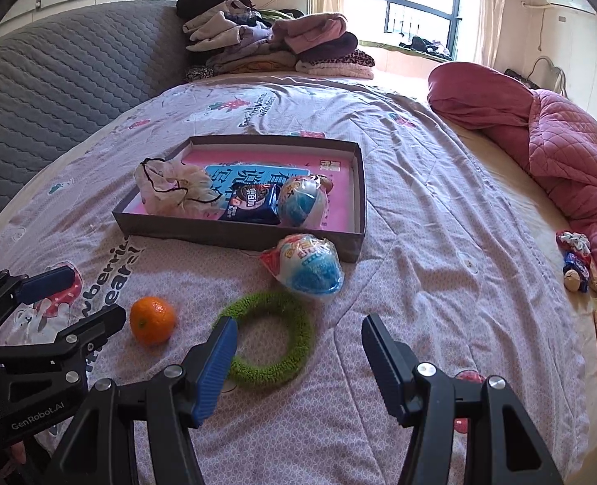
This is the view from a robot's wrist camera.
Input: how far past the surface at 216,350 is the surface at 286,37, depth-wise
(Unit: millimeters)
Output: 804mm
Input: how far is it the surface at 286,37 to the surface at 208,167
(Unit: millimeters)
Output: 988mm
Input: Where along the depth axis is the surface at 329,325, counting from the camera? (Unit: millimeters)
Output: 185mm
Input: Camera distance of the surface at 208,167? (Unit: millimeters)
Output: 363mm
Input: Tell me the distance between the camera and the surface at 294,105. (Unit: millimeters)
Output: 583mm
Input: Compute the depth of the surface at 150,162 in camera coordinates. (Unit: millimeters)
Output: 239mm
